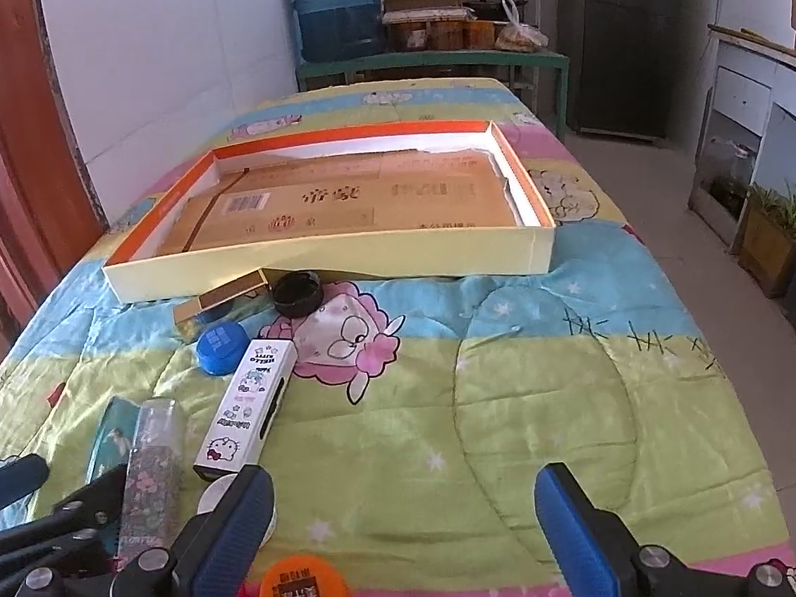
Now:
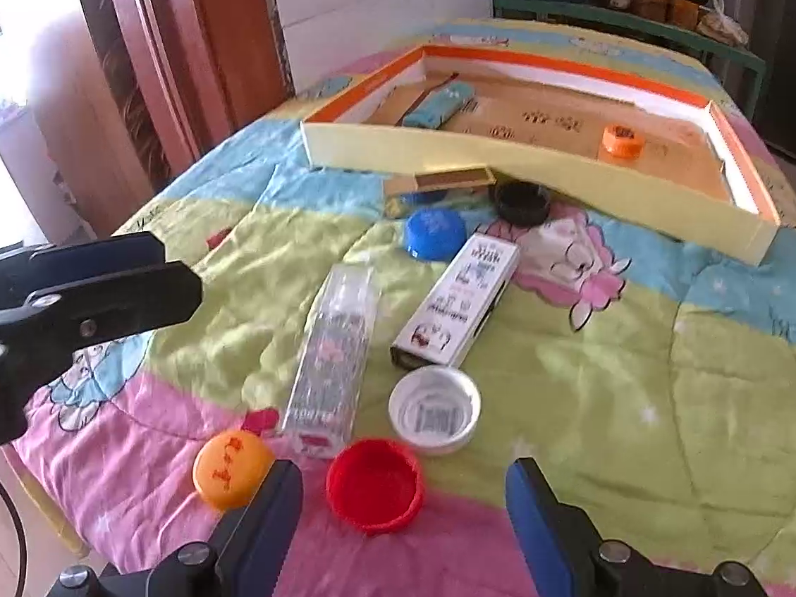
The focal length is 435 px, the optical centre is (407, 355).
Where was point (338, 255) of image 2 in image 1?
[149, 389]
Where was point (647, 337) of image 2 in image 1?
[426, 387]
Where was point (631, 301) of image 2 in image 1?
[407, 357]
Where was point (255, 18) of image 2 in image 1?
[59, 161]
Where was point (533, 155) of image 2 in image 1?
[295, 246]
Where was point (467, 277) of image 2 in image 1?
[247, 385]
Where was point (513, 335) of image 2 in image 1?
[299, 426]
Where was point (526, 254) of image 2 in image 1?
[303, 344]
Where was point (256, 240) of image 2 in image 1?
[85, 390]
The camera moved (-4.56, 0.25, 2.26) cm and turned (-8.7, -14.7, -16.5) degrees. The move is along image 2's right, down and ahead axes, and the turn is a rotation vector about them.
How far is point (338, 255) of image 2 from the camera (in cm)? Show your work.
In image 1: (149, 389)
Lens distortion: too large to triangulate
Depth by eye ≈ 21.2 cm
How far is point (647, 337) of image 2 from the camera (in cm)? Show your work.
In image 1: (426, 387)
Lens distortion: too large to triangulate
Depth by eye ≈ 16.6 cm
